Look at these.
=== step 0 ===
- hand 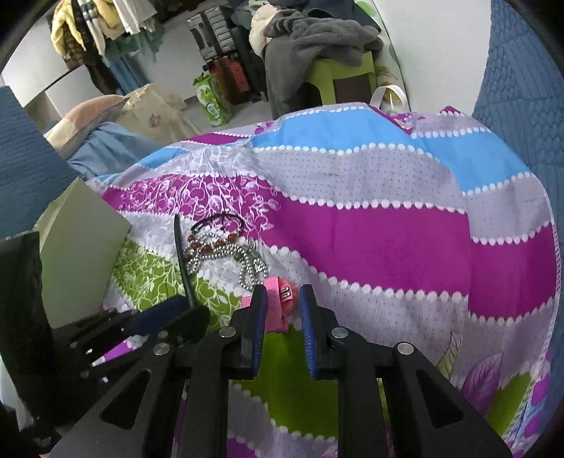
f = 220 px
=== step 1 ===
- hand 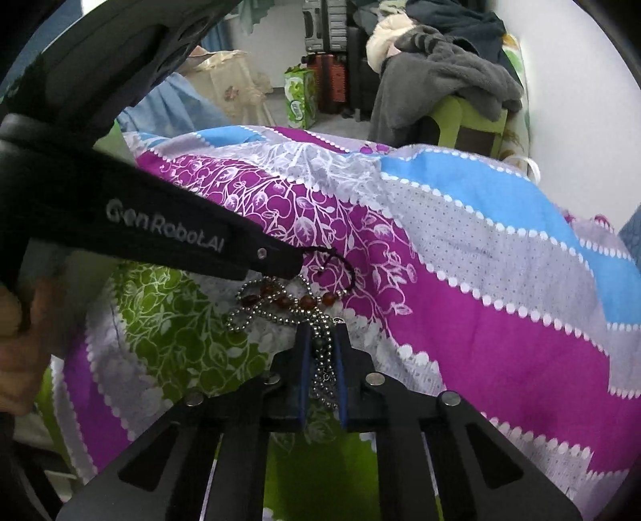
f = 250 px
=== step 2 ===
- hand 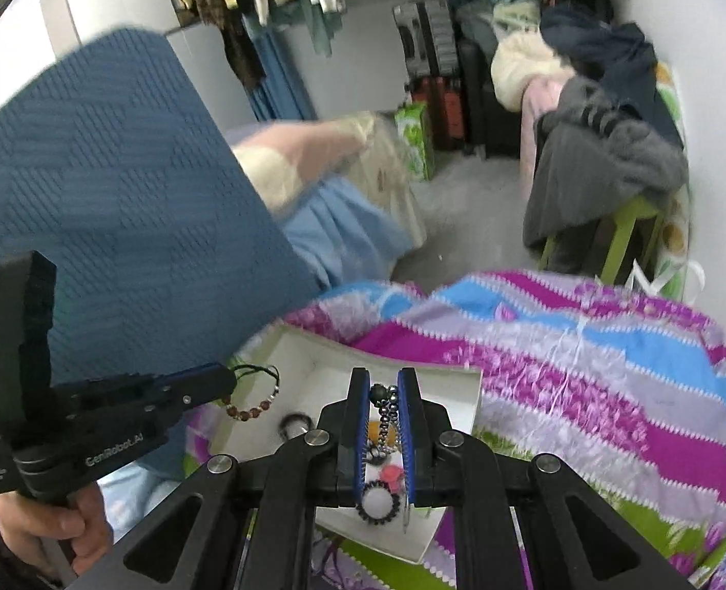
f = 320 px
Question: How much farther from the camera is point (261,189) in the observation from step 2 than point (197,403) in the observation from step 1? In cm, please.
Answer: 34.6 centimeters

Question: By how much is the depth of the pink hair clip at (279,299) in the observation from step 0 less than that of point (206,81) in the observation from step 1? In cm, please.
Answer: 33.2 centimeters

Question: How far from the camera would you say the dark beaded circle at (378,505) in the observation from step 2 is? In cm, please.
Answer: 29.7 centimeters

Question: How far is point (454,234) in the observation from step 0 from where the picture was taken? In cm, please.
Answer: 11.3 centimeters

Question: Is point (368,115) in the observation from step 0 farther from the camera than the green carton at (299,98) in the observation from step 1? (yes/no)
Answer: no

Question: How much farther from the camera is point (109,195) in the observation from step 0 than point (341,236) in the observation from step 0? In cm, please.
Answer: 15.5 centimeters

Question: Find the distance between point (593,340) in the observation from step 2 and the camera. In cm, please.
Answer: 32.3 centimeters

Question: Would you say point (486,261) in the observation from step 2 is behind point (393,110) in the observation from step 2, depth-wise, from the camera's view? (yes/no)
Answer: no

